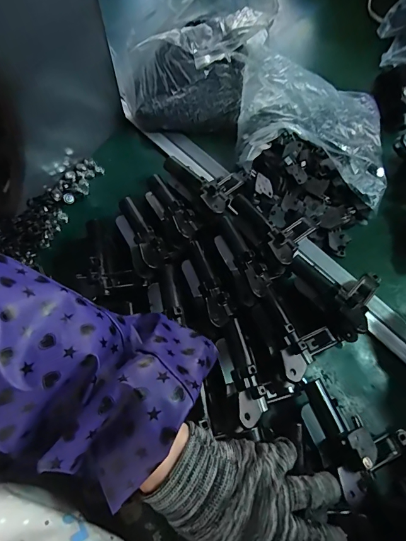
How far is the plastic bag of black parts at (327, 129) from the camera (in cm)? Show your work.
Edges: (250, 47), (340, 254)
Physical size ~ 27.0 cm
Size in pixels = sqrt((340 - 250)**2 + (254 - 47)**2) = 226 px
Focal length ~ 370 px
Distance = focal length * physical size / size in pixels = 370 * 27.0 / 226 = 44.2 cm
